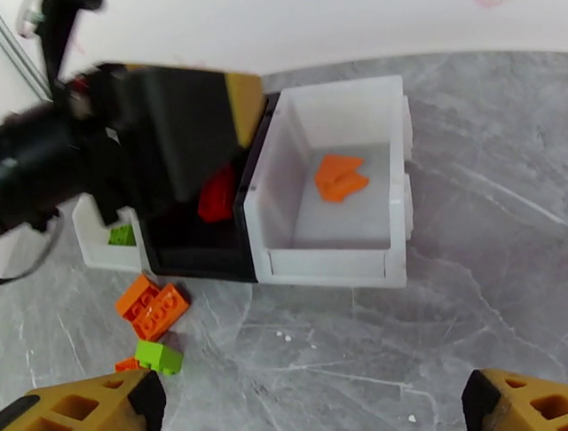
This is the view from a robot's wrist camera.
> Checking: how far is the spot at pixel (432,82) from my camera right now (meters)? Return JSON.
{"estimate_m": 0.404}
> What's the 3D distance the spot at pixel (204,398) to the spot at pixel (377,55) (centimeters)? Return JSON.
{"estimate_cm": 48.0}
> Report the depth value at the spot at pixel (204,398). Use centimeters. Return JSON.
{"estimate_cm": 29.0}
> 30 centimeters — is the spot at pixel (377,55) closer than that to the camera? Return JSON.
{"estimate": false}
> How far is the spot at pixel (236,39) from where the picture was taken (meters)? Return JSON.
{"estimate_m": 0.528}
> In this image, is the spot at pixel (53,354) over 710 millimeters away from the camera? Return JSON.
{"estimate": false}
